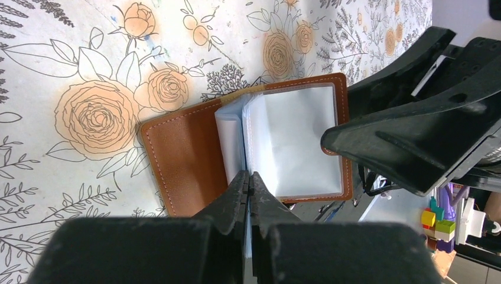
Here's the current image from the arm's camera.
The card holder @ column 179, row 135, left of the hand or right of it?
Left.

Forward gap along the tool axis between gripper tips and the card holder?
2.2 cm.

